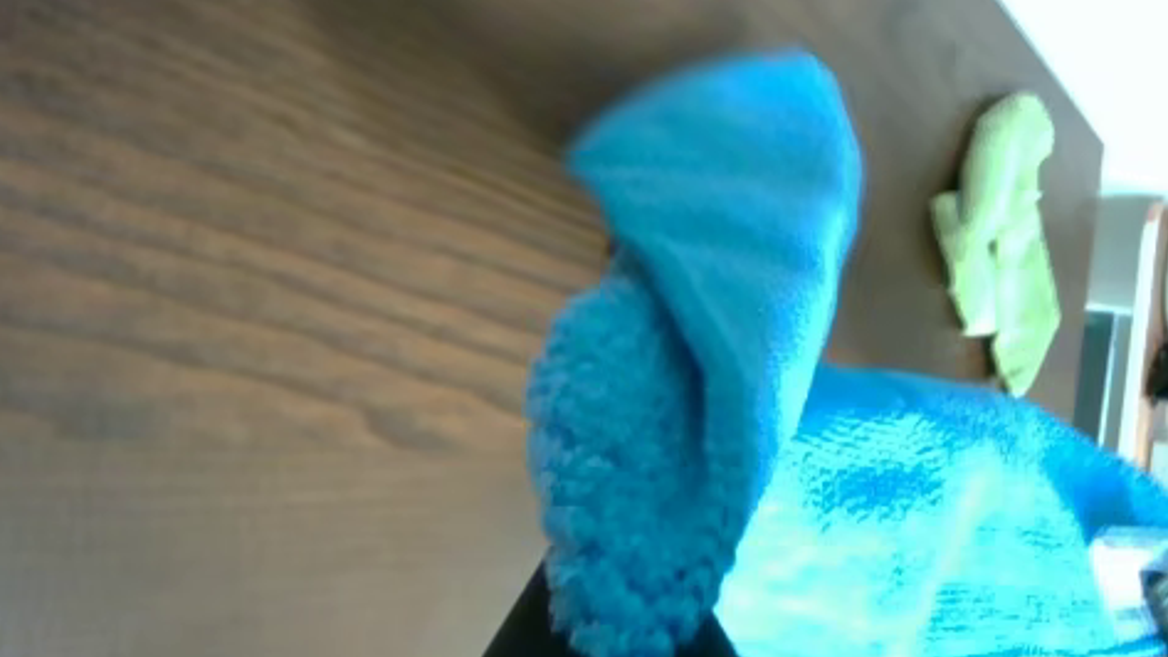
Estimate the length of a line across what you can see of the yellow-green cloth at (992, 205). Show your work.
Physical span ≈ 20.5 cm
Opposite edges: (990, 108), (998, 372)
Span in the image = √((998 − 990)² + (372 − 108)²) = 264 px
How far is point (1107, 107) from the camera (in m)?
0.819
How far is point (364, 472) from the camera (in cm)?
24.5
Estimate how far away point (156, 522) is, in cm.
20.2
